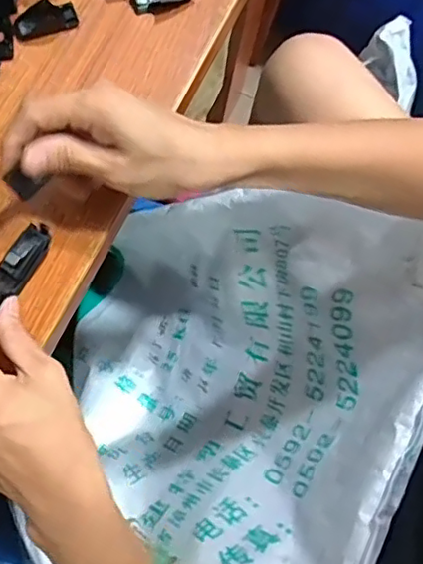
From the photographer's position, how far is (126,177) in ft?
1.03

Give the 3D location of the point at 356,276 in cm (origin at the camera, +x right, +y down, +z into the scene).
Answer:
(11.7, -0.6, 50.0)

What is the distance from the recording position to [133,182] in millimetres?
315

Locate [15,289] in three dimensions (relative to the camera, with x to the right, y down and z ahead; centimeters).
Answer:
(-11.6, 0.5, 34.6)

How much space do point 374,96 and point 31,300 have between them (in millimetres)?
364

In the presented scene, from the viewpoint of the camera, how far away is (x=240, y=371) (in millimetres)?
638

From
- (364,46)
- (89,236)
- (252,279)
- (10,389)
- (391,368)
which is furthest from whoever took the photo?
(364,46)

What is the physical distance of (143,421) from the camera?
0.69m

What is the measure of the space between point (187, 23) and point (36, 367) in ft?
0.82

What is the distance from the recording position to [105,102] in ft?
0.99

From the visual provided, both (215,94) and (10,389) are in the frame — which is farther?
(215,94)

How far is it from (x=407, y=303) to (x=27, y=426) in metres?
0.30

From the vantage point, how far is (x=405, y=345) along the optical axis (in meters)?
0.47

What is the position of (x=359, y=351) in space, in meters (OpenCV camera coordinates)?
(0.120, 0.056, 0.507)

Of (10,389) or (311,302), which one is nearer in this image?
(10,389)

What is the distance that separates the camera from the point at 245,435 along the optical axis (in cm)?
59.4

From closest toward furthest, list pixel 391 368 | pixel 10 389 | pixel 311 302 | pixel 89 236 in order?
pixel 10 389 → pixel 89 236 → pixel 391 368 → pixel 311 302

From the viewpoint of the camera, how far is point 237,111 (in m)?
1.08

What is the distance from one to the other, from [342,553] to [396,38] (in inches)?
26.17

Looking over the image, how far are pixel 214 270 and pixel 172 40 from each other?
31.2cm

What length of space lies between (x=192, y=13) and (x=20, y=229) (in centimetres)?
18.9

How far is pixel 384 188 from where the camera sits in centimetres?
36.5
